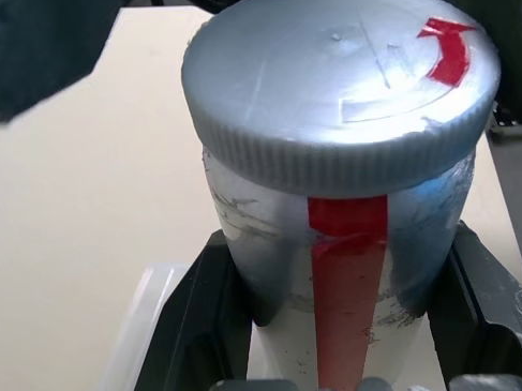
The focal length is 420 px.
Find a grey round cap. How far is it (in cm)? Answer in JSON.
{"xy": [329, 88], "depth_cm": 6.3}
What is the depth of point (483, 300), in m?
0.083
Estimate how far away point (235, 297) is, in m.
0.095
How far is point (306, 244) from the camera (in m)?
0.072
